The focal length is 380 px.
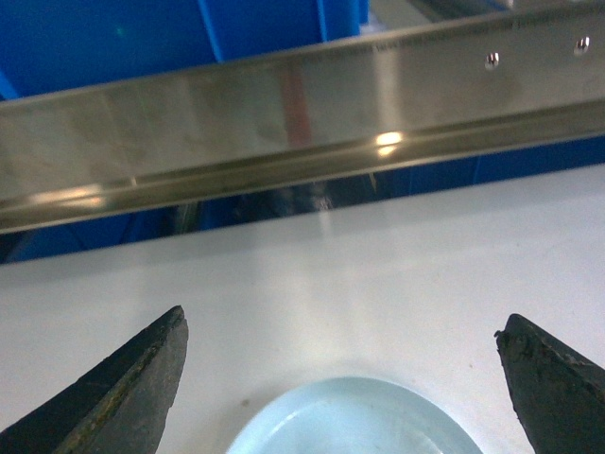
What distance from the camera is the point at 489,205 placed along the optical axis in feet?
1.182

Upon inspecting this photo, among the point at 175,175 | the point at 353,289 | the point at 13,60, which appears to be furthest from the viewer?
the point at 353,289

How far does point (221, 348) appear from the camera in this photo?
0.304m

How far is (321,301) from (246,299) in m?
0.067

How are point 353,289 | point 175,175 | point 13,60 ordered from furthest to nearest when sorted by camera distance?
1. point 353,289
2. point 175,175
3. point 13,60

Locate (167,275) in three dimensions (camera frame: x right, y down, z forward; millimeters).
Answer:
(-135, 39, 356)

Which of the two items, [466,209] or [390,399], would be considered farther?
[466,209]

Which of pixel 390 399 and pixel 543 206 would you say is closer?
pixel 390 399

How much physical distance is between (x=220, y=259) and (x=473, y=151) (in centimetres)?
23.9

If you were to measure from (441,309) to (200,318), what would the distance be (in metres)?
0.201

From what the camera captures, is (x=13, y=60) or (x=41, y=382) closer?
(x=13, y=60)

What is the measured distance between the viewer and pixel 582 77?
0.821 feet

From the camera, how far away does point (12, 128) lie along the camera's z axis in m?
0.239

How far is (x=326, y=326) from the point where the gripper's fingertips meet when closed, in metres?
0.210

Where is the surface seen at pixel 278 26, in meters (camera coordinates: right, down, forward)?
(-0.019, -0.121, 0.218)

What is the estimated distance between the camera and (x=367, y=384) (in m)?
0.257

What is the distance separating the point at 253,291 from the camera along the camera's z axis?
1.092 feet

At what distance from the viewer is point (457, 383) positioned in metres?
0.264

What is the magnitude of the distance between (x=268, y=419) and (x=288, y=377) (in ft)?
0.119

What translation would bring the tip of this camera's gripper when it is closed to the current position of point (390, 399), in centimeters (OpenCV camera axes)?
(4.5, 8.9, 15.3)

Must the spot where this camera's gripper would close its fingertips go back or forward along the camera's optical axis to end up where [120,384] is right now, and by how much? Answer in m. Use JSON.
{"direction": "back", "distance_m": 0.032}

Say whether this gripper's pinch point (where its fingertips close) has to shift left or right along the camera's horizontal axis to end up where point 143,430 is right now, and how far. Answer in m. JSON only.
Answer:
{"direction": "left", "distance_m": 0.044}

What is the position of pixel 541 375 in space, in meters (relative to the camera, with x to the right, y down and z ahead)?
(0.052, 0.032, 0.084)

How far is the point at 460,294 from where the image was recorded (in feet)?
1.011

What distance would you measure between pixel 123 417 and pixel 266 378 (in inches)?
8.90

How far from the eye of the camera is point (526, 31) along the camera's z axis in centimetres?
22.5

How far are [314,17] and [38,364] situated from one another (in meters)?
0.346
